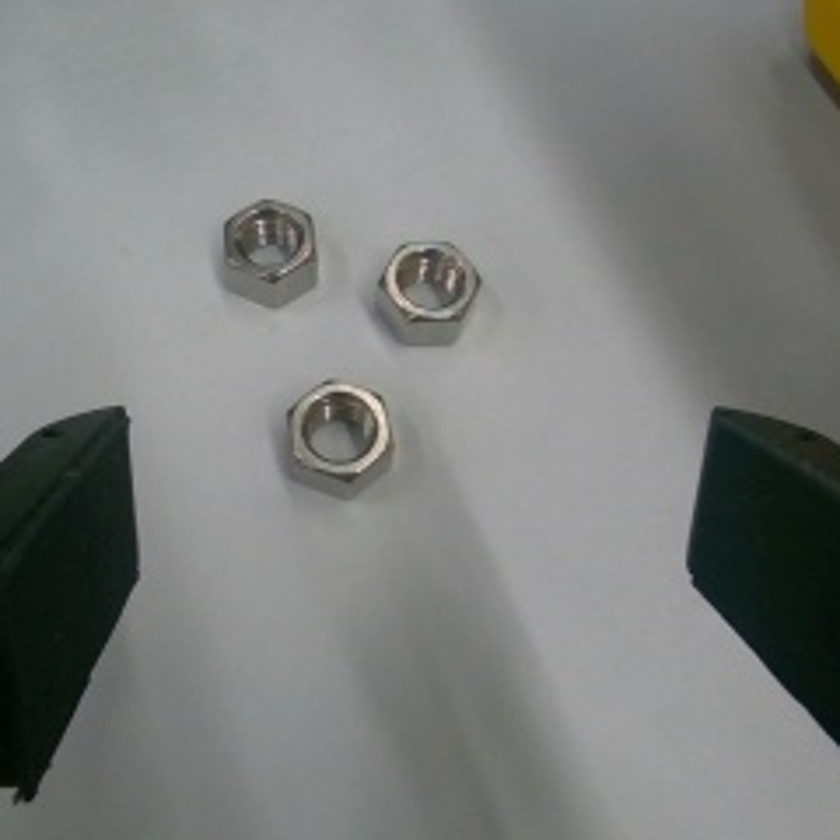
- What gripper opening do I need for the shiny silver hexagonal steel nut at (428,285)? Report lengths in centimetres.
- 2.1 centimetres
